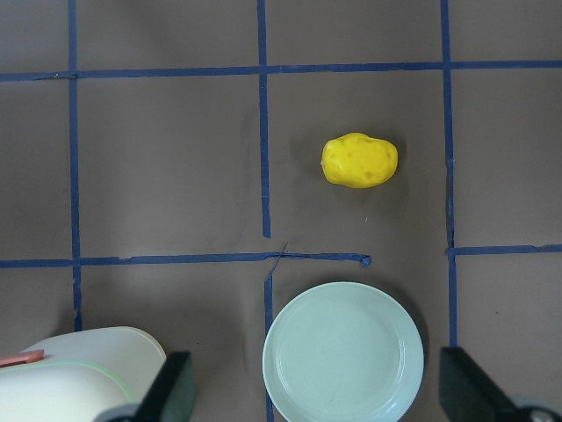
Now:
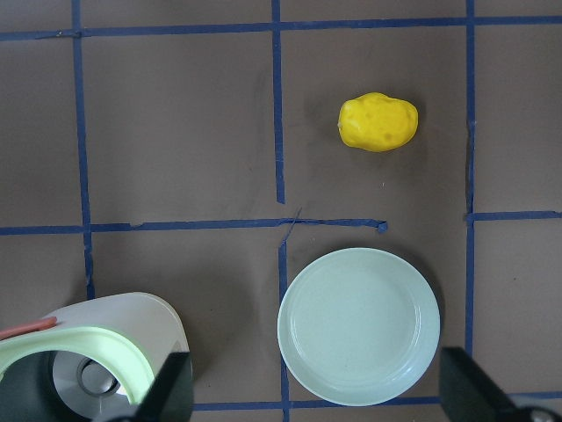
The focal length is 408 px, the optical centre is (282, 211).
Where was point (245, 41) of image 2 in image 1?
[233, 84]
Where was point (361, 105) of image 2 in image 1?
[342, 144]
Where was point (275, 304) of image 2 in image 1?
[260, 338]
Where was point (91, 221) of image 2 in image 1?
[81, 255]
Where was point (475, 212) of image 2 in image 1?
[456, 246]
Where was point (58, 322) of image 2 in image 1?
[45, 355]
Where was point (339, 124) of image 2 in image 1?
[322, 162]
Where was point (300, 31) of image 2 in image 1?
[286, 74]
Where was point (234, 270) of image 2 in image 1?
[220, 304]
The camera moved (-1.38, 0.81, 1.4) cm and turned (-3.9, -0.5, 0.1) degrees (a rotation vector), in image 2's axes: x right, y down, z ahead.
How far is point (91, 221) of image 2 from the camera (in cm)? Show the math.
In image 1: (81, 255)
Lens distortion: small
Without the rotation = (81, 255) rotated by (3.9, 0.5, -0.1) degrees = (86, 227)
Shift in y = 227 - 221 = 6 px, too small to triangulate
Estimated depth: about 51.8 cm
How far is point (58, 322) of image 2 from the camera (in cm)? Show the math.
In image 1: (45, 355)
Lens distortion: small
Without the rotation = (45, 355) rotated by (3.9, 0.5, -0.1) degrees = (55, 324)
Shift in x = 55 - 58 = -3 px, too small to triangulate
Estimated depth: about 39.7 cm
